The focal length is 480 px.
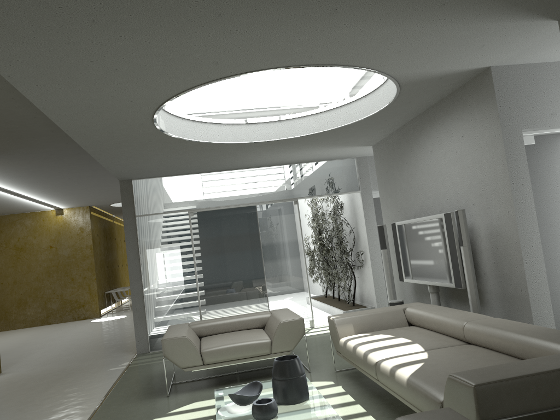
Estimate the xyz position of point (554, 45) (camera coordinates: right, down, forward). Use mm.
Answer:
(2279, -1366, 4031)

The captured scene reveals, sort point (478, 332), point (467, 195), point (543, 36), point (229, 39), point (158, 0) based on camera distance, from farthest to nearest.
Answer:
point (467, 195)
point (543, 36)
point (478, 332)
point (229, 39)
point (158, 0)

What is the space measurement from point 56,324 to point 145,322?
7.71m

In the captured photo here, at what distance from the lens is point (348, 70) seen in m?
4.78

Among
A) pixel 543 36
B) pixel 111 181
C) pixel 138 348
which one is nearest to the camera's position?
pixel 543 36

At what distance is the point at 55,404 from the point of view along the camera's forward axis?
5.08 m

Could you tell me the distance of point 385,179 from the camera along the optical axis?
7.08m

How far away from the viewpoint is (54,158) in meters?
8.14

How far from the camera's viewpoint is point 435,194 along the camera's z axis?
5646 millimetres

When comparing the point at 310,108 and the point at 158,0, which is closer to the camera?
the point at 158,0

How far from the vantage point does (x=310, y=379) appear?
4819 millimetres

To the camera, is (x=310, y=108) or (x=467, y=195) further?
(x=310, y=108)

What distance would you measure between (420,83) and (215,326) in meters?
3.48

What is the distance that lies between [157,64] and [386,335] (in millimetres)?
2967

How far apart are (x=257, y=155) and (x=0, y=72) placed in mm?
4109

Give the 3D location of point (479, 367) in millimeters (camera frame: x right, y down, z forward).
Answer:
(1250, 983, 3032)

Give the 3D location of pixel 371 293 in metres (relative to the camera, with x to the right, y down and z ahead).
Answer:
(1.56, 1.42, 8.28)

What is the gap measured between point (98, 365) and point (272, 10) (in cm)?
594

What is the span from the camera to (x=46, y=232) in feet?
46.4

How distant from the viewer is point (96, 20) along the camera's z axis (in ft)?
8.82

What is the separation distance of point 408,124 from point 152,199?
4068 mm

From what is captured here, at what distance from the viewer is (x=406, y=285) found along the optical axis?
267 inches

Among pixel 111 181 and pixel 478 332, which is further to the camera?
pixel 111 181
